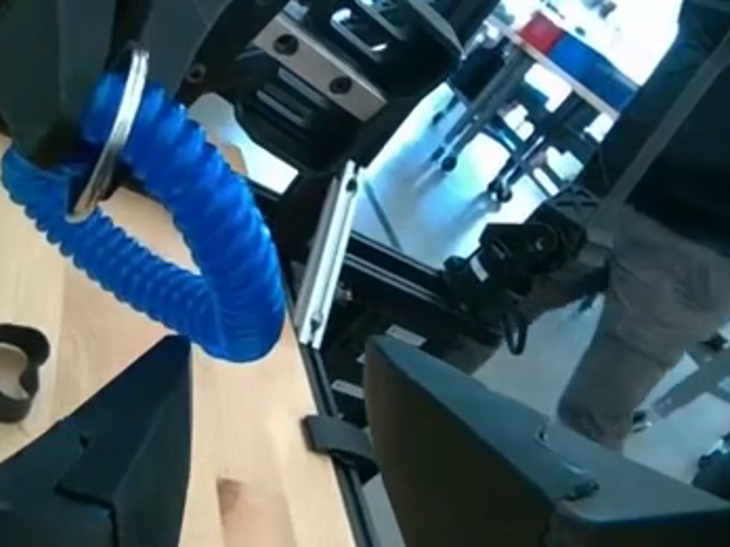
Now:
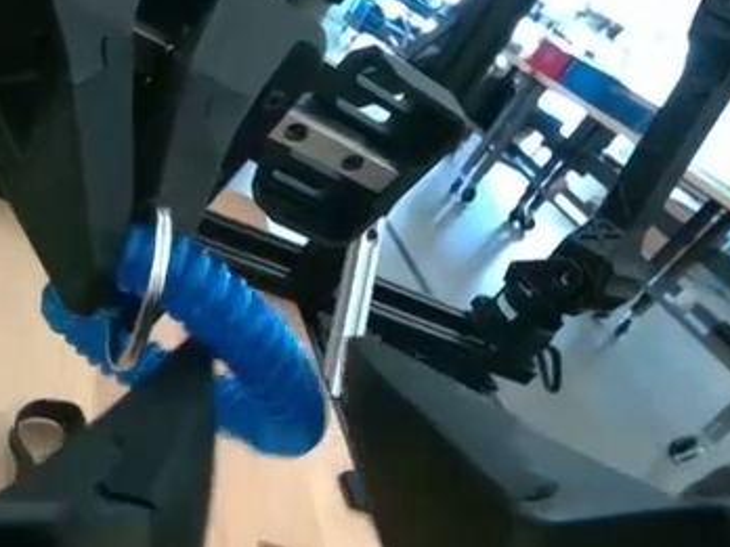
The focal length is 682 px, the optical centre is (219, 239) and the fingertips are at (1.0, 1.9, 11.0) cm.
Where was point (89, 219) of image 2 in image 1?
[59, 63]
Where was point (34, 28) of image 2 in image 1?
out of view
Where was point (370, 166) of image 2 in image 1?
[358, 91]
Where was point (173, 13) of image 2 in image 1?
out of view
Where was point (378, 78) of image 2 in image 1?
out of view
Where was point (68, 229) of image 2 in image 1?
[36, 79]
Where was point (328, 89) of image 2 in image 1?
[323, 4]
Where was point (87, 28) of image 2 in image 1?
out of view
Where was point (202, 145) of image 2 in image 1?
[186, 16]
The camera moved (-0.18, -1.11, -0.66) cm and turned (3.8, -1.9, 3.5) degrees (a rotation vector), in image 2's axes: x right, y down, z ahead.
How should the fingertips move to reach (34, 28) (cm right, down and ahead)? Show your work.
Same point in image 1: out of view, so can't triangulate
Estimated depth ≈ 13.4 cm
Right of the camera = (x - centre x) × depth / focal length = (34 - 219) × 13.4 / 682 = -3.6 cm
Down from the camera = (y - centre y) × depth / focal length = (28 - 239) × 13.4 / 682 = -4.1 cm
Offset = (right, down, depth) - fingertips = (-3.6, -4.1, 13.4) - (1.0, 1.9, 11.0) = (-4.6, -6.0, 2.4) cm
Is that point where the fingertips would close? no
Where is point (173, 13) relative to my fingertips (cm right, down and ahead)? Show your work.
Same point in image 1: out of view, so can't triangulate
Estimated depth ≈ 15.6 cm
Right of the camera = (x - centre x) × depth / focal length = (173 - 219) × 15.6 / 682 = -1.1 cm
Down from the camera = (y - centre y) × depth / focal length = (13 - 239) × 15.6 / 682 = -5.2 cm
Offset = (right, down, depth) - fingertips = (-1.1, -5.2, 15.6) - (1.0, 1.9, 11.0) = (-2.1, -7.1, 4.6) cm
Is that point where the fingertips would close? no
